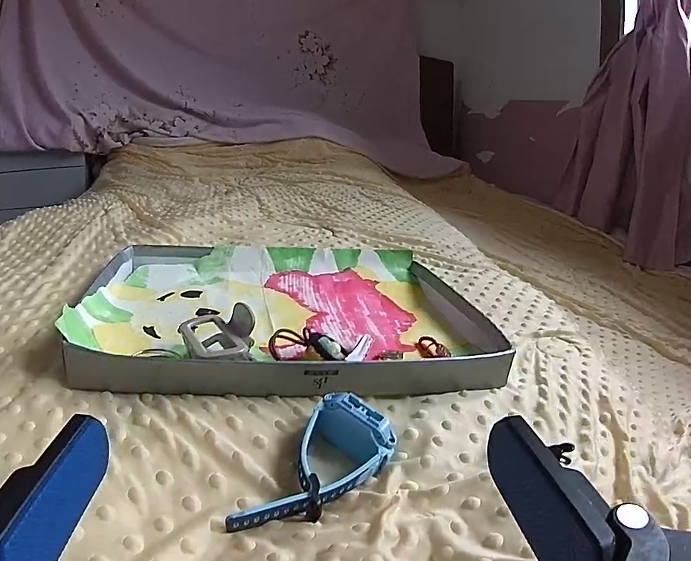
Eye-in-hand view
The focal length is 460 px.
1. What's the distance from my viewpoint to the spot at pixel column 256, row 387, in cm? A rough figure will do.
30
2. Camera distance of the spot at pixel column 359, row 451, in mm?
267
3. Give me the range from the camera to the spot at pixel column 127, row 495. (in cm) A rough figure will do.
20
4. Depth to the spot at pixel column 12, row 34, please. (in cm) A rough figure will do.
112
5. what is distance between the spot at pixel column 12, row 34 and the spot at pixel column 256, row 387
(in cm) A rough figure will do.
166
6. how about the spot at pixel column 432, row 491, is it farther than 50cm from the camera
No.
